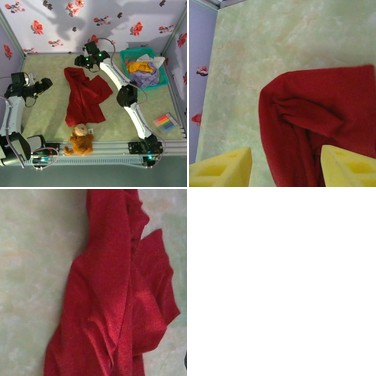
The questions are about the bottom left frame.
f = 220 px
> Tell me how much farther the gripper must advance to line up with the red t-shirt at (111, 302).
15.4 centimetres
> Quick one: is the red t-shirt at (111, 302) leftward of the tool tip?
no
